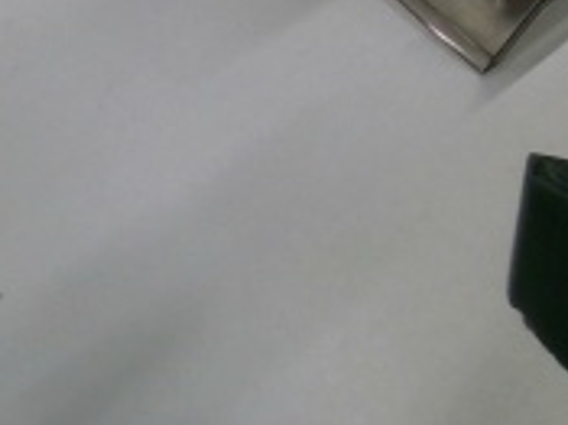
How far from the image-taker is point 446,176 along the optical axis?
0.647 ft

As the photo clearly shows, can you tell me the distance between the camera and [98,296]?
0.527 ft

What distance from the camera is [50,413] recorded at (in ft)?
0.48

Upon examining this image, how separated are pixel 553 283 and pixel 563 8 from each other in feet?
0.55

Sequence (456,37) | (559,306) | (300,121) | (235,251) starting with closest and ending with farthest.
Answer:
1. (559,306)
2. (235,251)
3. (300,121)
4. (456,37)

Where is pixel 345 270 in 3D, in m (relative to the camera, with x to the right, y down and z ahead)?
(0.014, 0.014, 0.178)

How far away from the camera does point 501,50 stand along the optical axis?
0.693 ft

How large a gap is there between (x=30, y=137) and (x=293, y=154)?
0.07 m

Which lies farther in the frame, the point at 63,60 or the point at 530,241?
the point at 63,60

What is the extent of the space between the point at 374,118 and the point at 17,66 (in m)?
0.10

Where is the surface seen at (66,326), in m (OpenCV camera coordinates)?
(-0.049, 0.026, 0.156)

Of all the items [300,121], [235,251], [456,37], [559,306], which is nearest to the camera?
[559,306]

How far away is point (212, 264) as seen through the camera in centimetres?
17.1

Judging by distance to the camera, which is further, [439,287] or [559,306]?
[439,287]

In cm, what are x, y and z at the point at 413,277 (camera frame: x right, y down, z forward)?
(3.0, 1.5, 18.1)

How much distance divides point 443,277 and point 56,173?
3.90 inches

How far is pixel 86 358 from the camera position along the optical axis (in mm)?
154

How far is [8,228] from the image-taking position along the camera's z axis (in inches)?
6.42

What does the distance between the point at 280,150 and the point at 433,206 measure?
42 millimetres

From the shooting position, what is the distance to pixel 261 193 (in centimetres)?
18.3

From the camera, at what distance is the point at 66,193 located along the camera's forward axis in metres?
0.17

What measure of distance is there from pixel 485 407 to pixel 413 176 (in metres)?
0.06
